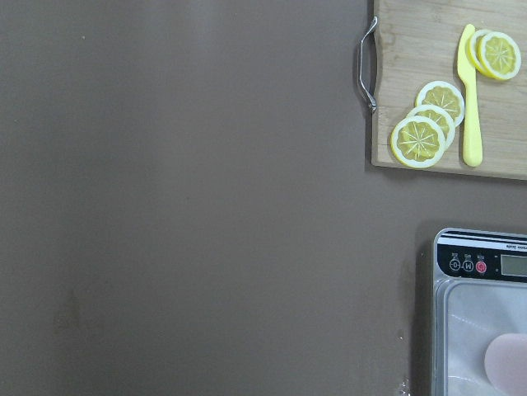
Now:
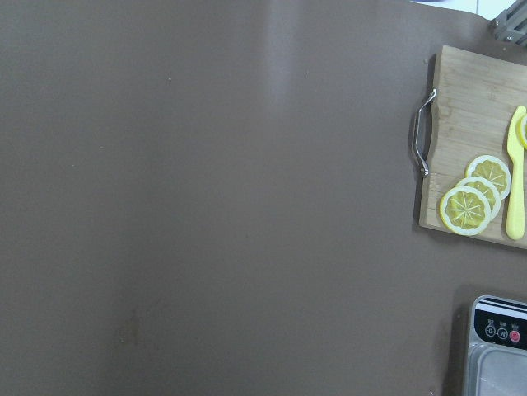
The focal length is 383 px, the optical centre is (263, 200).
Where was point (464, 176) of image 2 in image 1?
[414, 105]
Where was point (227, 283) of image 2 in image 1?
[171, 249]
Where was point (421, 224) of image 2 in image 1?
[373, 163]
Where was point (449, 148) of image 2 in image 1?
[395, 77]
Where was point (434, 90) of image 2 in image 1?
[375, 17]
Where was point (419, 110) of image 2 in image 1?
[361, 41]
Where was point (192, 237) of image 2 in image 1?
[127, 205]
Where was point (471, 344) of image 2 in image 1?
[435, 281]
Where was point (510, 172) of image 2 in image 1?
[463, 96]
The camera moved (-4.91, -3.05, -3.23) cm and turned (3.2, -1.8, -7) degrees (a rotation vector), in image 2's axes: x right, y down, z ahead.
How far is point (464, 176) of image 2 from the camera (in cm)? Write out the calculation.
In image 1: (414, 105)
Lens distortion: small
Without the rotation = (414, 105) rotated by (-3.2, 1.8, 7) degrees = (436, 146)
Parallax in y = 146 - 176 = -30 px
Pixels from centre = 146 - 200 = -54 px
Depth = (focal length × move down - pixels from centre × move ahead) / parallax = (383 × (-3.05) - (-54) × (-3.23)) / (-30) = (-1168.15 - 174.42) / (-30) = -1342.57 / (-30) = 44.8 cm
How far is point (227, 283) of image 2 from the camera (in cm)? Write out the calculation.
In image 1: (171, 249)
Lens distortion: small
Without the rotation = (171, 249) rotated by (-3.2, 1.8, 7) degrees = (176, 260)
Parallax in x = 176 - 227 = -51 px
Pixels from centre = 176 - 263 = -87 px
Depth = (focal length × move right - pixels from centre × move ahead) / parallax = (383 × (-4.91) - (-87) × (-3.23)) / (-51) = (-1880.53 - 281.01) / (-51) = -2161.54 / (-51) = 42.4 cm
